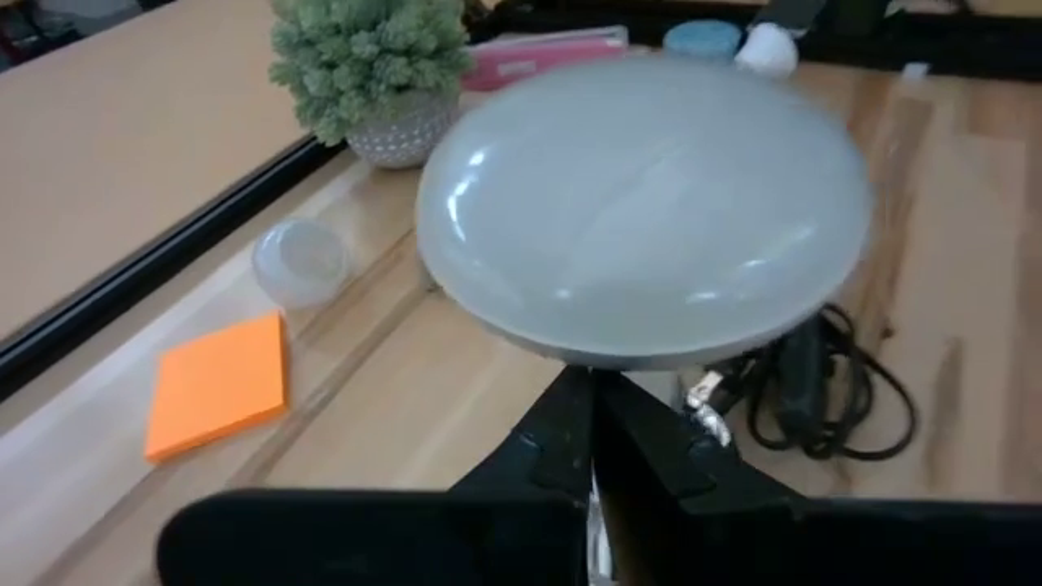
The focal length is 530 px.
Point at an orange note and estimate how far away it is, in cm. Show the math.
Pixel: (222, 373)
Opposite edges: (152, 410), (284, 359)
Size in pixels = √((284 - 152)² + (410 - 359)²) = 142 px
Physical size ≈ 7.6 cm
Depth = focal length × physical size / size in pixels = 530 × 7.6 / 142 = 28.4 cm
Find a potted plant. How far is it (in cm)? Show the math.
Pixel: (370, 64)
Opposite edges: (277, 83), (458, 83)
Size in pixels = 458 - 277 = 181 px
Physical size ≈ 13.2 cm
Depth = focal length × physical size / size in pixels = 530 × 13.2 / 181 = 38.7 cm
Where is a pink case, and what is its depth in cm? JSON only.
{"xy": [512, 62], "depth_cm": 47.5}
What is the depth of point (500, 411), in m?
0.269
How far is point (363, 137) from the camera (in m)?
0.400
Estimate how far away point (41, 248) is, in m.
0.453
